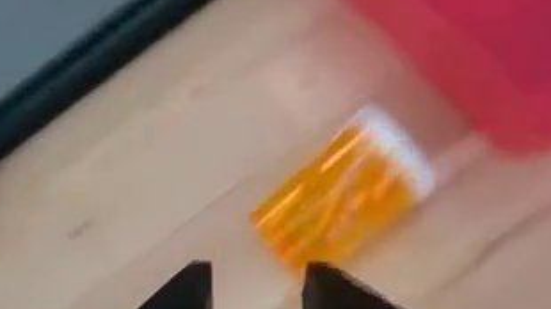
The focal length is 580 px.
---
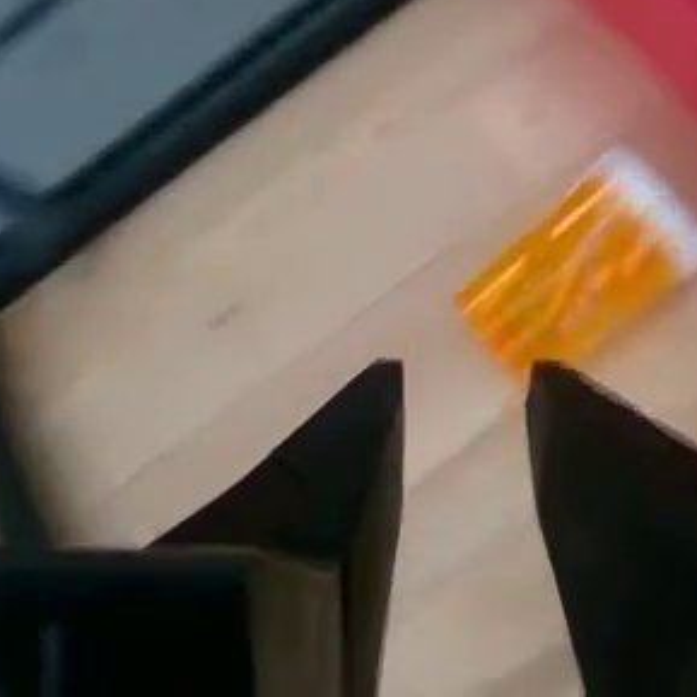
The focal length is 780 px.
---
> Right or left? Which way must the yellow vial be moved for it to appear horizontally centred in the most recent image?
left
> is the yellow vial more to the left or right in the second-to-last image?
right
